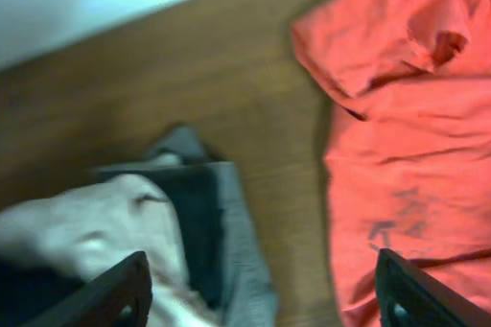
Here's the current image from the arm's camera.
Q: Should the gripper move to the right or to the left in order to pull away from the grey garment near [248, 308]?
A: Right.
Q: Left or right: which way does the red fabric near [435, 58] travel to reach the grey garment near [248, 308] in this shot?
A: Left.
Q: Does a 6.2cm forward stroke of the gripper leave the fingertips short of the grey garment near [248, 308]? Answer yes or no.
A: Yes.
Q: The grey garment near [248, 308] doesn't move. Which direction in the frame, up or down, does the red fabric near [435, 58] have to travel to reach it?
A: Down.
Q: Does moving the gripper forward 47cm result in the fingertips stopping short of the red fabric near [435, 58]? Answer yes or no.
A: No.
